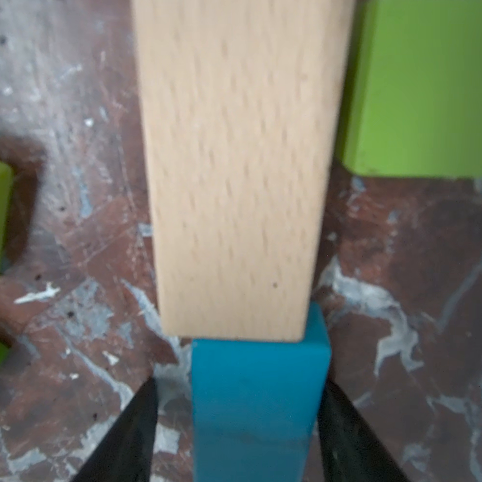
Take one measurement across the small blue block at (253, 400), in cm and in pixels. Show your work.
Actual span ~ 2.9 cm
Edge pixels: (192, 400), (320, 400)
Span in the image = 320 - 192 = 128 px
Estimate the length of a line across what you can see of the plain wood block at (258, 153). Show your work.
Actual span ~ 2.9 cm
Edge pixels: (145, 150), (332, 155)
Span in the image = sqrt((332 - 145)**2 + (155 - 150)**2) = 187 px
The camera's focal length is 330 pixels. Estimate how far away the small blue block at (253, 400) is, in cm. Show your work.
Depth = focal length * actual span / span in the image = 330 * 2.9 / 128 = 7.5 cm
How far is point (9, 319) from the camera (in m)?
0.085
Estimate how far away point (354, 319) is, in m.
0.083
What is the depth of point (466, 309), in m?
0.081
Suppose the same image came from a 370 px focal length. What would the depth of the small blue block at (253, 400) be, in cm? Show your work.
Depth = focal length * actual span / span in the image = 370 * 2.9 / 128 = 8.4 cm
